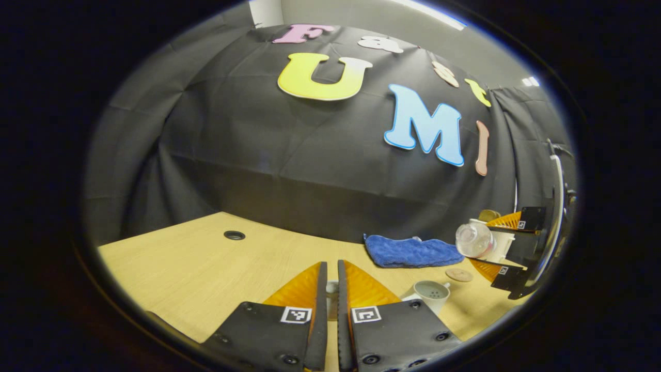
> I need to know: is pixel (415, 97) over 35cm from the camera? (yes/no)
Yes
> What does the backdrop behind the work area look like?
It is a dark fabric curtain with large colorful letters on it.
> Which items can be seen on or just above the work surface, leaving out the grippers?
There is a blue cloth, a light-colored cup, a clear container, and a small round tan disc.
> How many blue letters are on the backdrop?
There is one blue letter.
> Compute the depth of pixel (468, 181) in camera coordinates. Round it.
~53cm
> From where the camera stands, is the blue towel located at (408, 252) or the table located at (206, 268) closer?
The table
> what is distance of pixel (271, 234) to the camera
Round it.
~44cm
